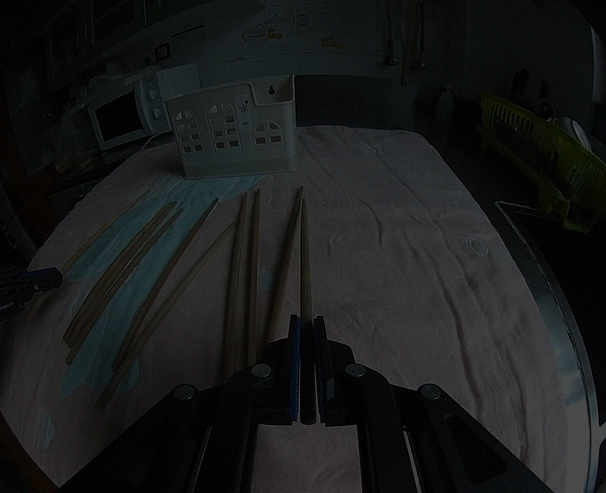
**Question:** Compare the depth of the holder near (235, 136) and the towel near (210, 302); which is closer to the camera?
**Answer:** towel

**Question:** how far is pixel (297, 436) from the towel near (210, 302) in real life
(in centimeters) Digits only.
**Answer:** 12.7

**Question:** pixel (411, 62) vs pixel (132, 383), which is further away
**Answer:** pixel (411, 62)

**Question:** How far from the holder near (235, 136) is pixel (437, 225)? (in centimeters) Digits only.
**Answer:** 29.0

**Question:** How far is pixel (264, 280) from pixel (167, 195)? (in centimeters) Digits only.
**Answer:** 24.8

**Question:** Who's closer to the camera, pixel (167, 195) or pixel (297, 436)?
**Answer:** pixel (297, 436)

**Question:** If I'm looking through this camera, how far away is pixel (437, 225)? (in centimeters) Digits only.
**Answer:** 25.3

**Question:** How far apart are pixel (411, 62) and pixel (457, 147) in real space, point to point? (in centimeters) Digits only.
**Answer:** 59.0

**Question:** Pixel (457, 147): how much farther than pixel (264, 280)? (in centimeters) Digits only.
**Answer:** 30.6

